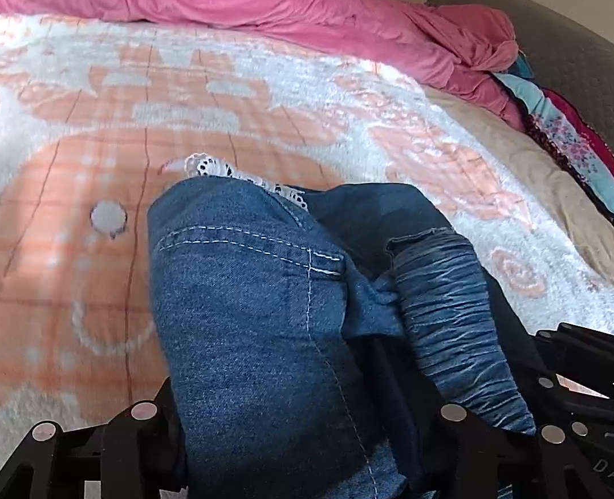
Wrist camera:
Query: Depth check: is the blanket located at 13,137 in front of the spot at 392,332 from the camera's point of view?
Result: nope
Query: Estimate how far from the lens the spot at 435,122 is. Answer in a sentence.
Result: From the lens, the spot at 435,122 is about 54.6 centimeters away.
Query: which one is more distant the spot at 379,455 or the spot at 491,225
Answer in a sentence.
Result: Between the spot at 491,225 and the spot at 379,455, the one that lies farther from the camera is the spot at 491,225.
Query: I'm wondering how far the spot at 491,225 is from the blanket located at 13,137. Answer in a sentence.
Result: The vector from the blanket located at 13,137 to the spot at 491,225 has a length of 47.7 centimeters.
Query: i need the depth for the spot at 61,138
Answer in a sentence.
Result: From the lens, the spot at 61,138 is about 22.7 centimeters away.
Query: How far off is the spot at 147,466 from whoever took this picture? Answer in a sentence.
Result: The spot at 147,466 appears at a camera distance of 5.9 centimeters.
